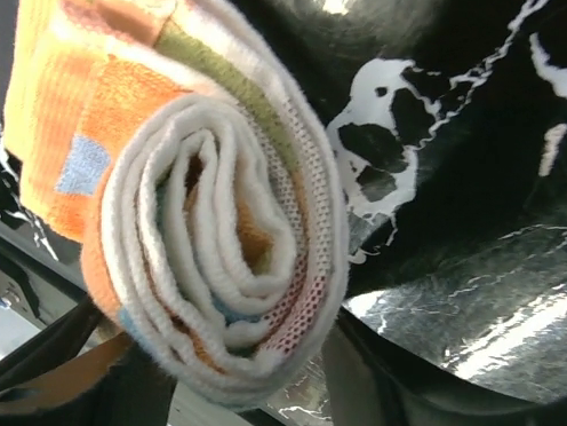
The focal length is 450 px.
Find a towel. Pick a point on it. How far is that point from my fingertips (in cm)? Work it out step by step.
Where the fingertips would meet: at (247, 309), depth ≈ 14.9 cm
Towel: at (170, 143), depth ≈ 8.8 cm
Ahead = object depth - fingertip depth = 8.8 - 14.9 = -6.1 cm
Right of the fingertips ≈ -1.4 cm
Down from the fingertips ≈ -4.0 cm
Distance = sqrt(ahead^2 + right^2 + down^2) = sqrt((-6.1)^2 + (-1.4)^2 + (-4.0)^2) = 7.4 cm
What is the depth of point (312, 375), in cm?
19.8
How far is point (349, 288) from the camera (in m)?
0.14
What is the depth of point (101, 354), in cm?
9.6
